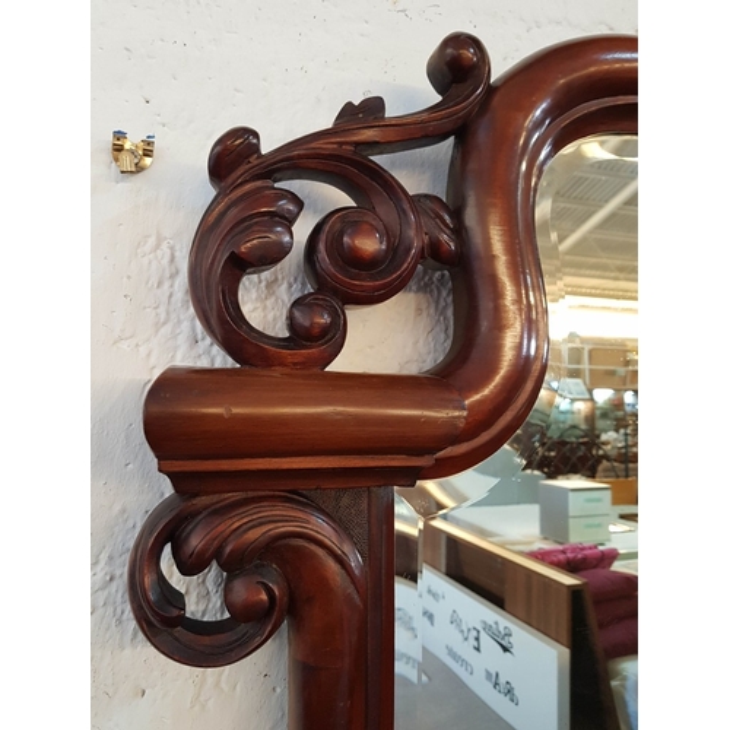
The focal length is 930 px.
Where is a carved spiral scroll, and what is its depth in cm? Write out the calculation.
Pixel: (337, 238)
Edge pixels: (212, 335), (486, 60)
Apparent span = √((486 - 212)² + (335 - 60)²) = 388 px
Physical span ≈ 31.0 cm
Distance = focal length × physical span / apparent span = 930 × 31.0 / 388 = 74.3 cm
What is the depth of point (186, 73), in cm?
77.8
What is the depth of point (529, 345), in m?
0.783
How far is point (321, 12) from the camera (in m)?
0.814
